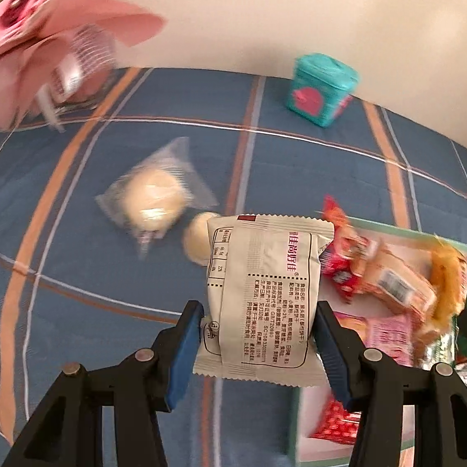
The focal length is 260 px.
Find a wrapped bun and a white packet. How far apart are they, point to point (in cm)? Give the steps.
Wrapped bun: pixel (151, 202), depth ≈ 19.9 cm
White packet: pixel (262, 288), depth ≈ 10.9 cm
Difference in the image plane ≈ 10.4 cm
Depth difference = 19.9 - 10.9 = 9.0 cm
Total distance = sqrt(difference in the image plane^2 + depth difference^2) = sqrt(10.4^2 + 9.0^2) = 13.8 cm
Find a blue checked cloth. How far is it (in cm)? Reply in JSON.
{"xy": [92, 288], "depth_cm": 19.6}
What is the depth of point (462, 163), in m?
0.391
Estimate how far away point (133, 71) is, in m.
0.337
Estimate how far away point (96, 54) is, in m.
0.192
